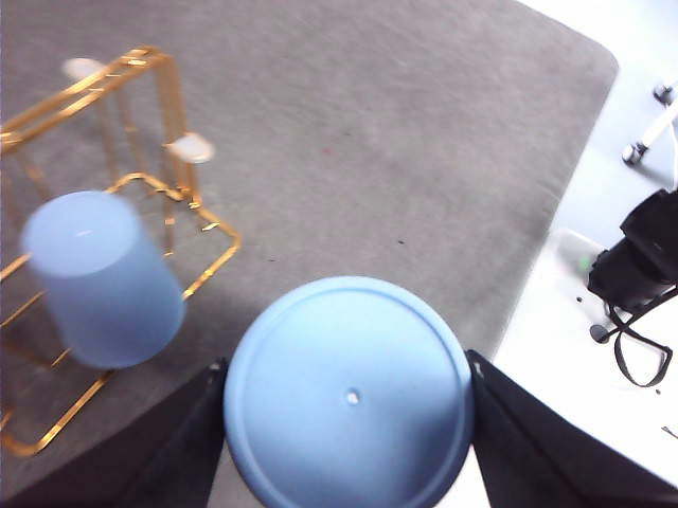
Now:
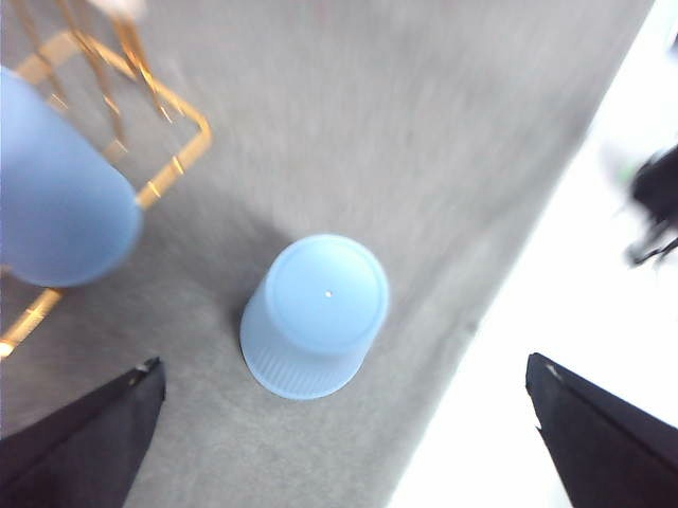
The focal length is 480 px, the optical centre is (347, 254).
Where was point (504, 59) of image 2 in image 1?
[474, 180]
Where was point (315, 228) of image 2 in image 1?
hidden
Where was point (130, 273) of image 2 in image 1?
[175, 358]
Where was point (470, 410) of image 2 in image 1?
[468, 474]
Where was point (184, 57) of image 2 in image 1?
[221, 186]
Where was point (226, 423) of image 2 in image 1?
hidden
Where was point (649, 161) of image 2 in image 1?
[600, 256]
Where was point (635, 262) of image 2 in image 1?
[597, 342]
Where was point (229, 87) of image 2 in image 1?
[255, 207]
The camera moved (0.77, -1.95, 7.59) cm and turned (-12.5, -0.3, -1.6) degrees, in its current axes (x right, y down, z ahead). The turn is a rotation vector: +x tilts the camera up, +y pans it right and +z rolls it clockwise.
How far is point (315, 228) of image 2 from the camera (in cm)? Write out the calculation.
In image 1: hidden, so can't triangulate
Estimated depth ≈ 36.6 cm
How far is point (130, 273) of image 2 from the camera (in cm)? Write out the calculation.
In image 1: (175, 358)
Lens distortion: small
Without the rotation = (175, 358) rotated by (12.5, 0.3, 1.6) degrees = (180, 247)
Parallax in x = 180 − 130 = 50 px
Pixels from centre = 180 − 347 = -167 px
Depth = (focal length × move right − pixels from centre × move ahead) / parallax = (480 × 0.77 − (-167) × 7.59) / 50 = (369.6 − (-1267.53)) / 50 = 1637.13 / 50 = 32.7 cm
